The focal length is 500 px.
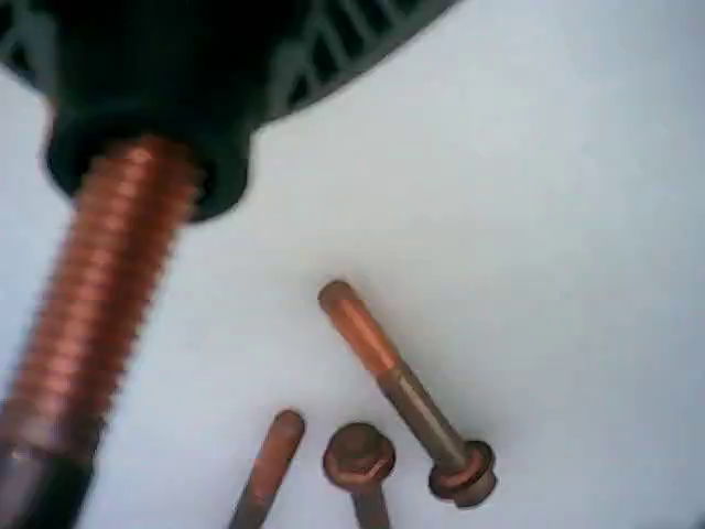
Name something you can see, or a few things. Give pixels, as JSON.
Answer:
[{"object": "sleeve", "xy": [143, 122]}]

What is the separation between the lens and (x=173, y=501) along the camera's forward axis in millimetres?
204

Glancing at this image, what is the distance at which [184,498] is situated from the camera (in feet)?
0.67
